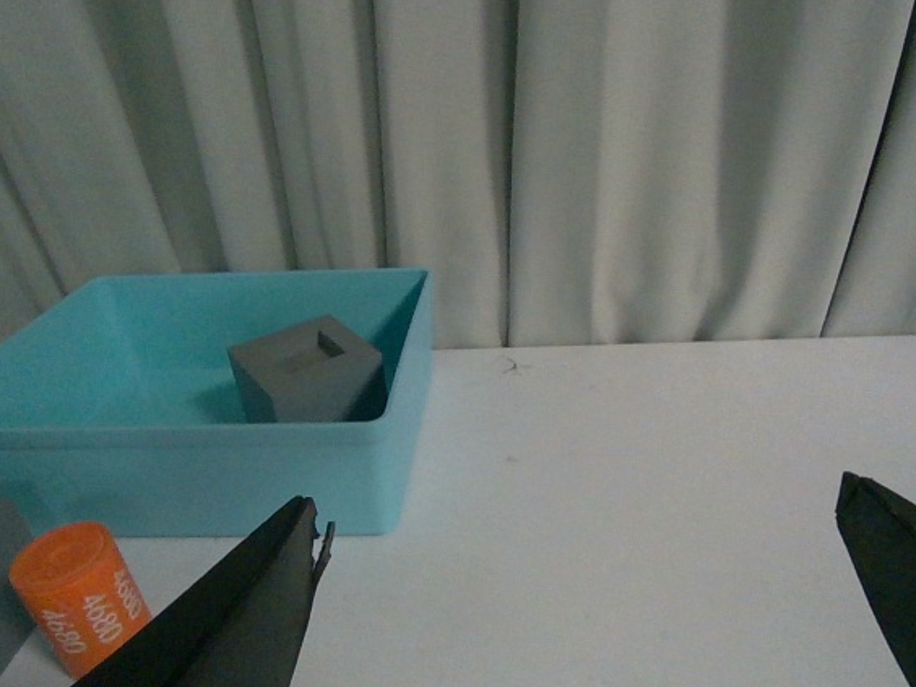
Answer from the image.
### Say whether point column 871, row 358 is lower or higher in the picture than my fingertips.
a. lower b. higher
b.

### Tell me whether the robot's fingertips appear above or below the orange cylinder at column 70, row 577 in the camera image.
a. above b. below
a.

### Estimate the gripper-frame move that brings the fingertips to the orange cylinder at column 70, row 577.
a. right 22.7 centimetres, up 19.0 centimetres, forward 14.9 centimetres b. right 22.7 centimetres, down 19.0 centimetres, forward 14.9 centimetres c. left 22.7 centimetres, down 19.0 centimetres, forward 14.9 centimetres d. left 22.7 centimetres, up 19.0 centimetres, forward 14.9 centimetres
c.

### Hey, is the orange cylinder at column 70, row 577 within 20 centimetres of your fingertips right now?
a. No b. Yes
a.

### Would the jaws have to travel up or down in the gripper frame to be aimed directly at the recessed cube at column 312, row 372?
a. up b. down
b.

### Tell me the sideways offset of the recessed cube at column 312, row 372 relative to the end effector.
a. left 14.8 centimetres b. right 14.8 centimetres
a.

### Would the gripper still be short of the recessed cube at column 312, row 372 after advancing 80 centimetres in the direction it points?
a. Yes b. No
b.

